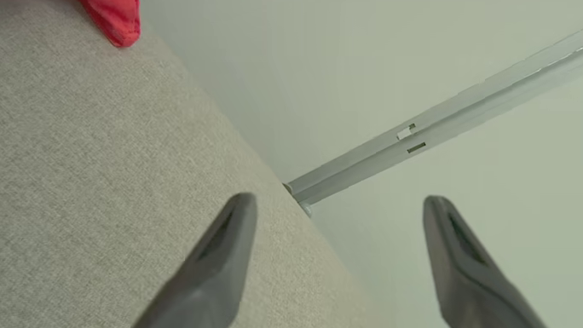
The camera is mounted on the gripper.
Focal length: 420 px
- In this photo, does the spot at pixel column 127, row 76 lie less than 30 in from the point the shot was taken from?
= Yep.
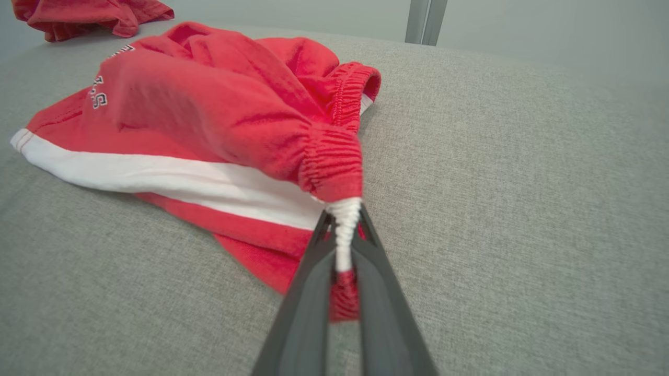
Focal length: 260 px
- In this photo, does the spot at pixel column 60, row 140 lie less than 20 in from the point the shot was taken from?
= Yep.
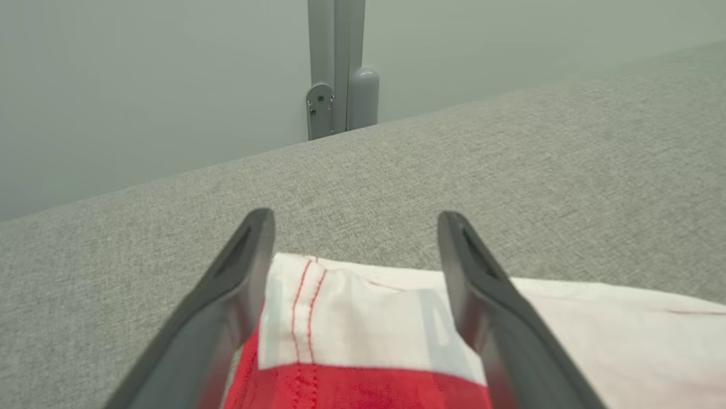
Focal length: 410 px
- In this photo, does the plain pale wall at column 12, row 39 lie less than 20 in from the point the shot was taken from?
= Yep.
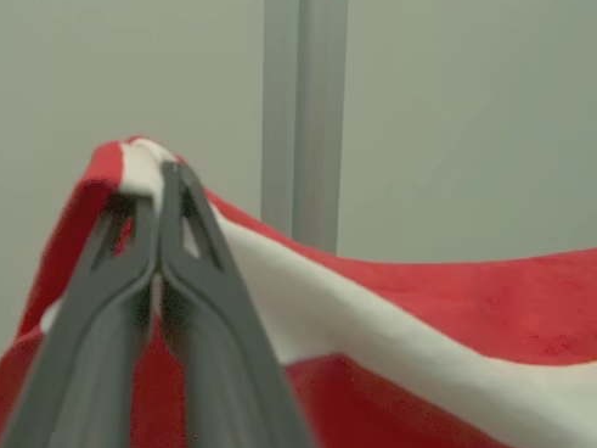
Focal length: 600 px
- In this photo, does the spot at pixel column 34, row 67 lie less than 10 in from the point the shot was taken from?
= Nope.
